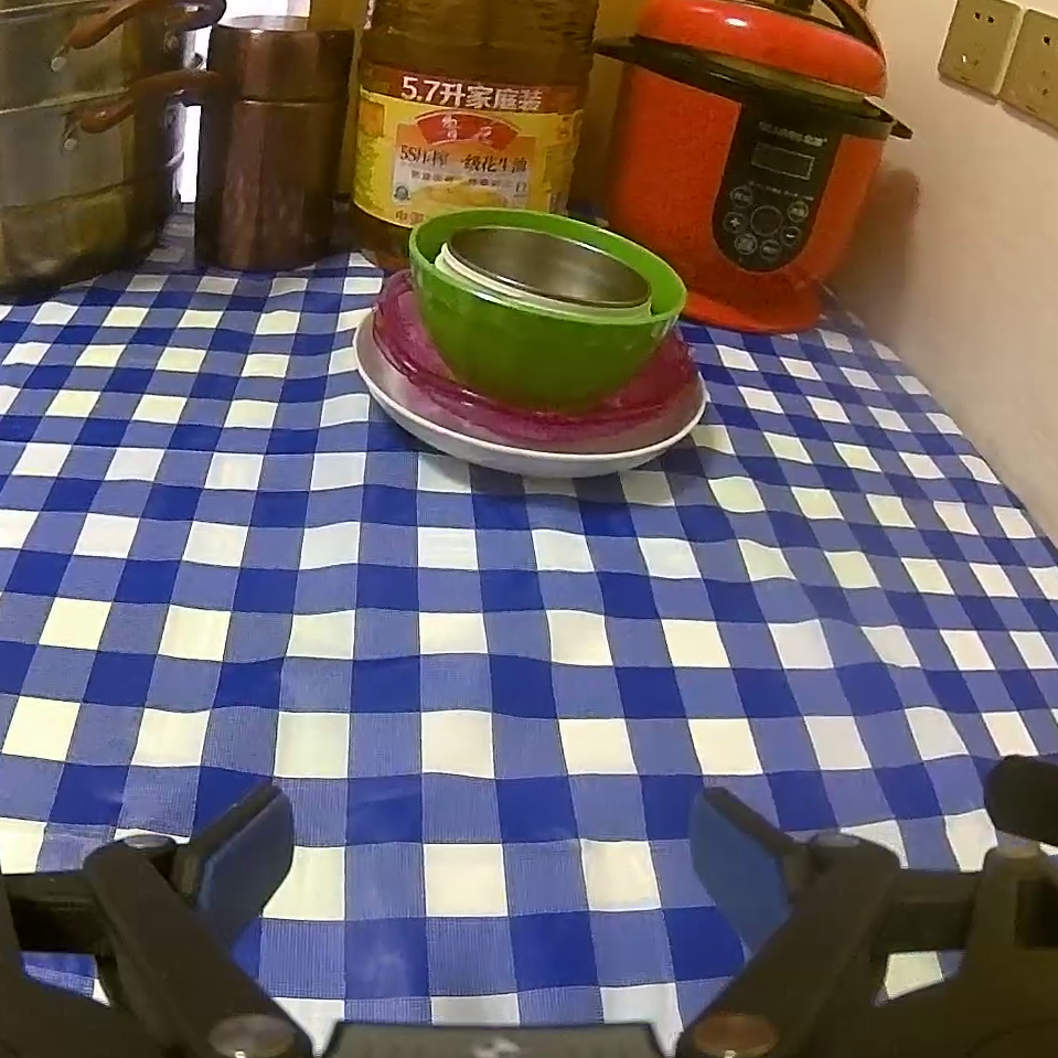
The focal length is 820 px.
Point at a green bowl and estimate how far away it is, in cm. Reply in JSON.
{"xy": [519, 353], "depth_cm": 38.3}
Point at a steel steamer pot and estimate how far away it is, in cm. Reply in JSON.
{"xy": [4, 30], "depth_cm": 37.2}
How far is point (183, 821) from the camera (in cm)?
26.8
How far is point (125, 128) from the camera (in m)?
0.48
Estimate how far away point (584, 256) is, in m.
0.45
